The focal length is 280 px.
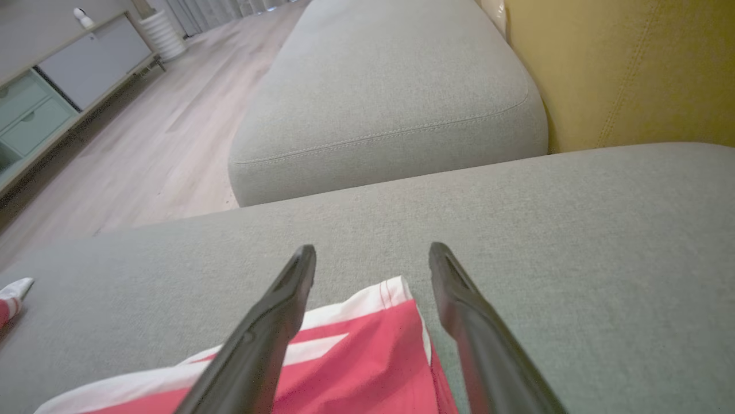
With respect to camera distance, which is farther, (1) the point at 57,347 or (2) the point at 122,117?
(2) the point at 122,117

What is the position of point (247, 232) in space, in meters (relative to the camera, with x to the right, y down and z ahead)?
(-0.136, 0.002, 0.317)

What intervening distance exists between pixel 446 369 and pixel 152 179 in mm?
1548

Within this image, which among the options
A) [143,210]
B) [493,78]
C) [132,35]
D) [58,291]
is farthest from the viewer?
[132,35]

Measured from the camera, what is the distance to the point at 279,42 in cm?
208.7

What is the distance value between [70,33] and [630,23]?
3433 mm

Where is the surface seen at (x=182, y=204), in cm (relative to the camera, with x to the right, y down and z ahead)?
(-71.9, -9.9, 108.4)

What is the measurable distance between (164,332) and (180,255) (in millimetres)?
99

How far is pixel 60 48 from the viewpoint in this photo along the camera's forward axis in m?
1.660

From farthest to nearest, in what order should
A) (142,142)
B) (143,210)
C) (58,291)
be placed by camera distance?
(142,142) > (143,210) > (58,291)

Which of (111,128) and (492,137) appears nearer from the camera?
(492,137)

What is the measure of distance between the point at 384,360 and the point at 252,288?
14.7 cm

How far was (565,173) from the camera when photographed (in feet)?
0.867

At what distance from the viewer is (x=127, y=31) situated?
2152mm

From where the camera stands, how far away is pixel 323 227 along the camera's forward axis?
0.288 meters

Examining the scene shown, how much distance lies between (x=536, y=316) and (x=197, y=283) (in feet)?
0.959

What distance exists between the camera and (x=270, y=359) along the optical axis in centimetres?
7.1

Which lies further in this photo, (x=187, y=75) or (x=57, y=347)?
(x=187, y=75)

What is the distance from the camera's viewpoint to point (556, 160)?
286 millimetres

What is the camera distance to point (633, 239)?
0.661ft

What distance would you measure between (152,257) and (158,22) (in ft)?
11.024

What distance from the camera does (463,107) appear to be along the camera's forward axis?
41.7cm

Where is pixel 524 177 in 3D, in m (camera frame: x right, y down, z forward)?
(0.153, -0.051, 0.273)
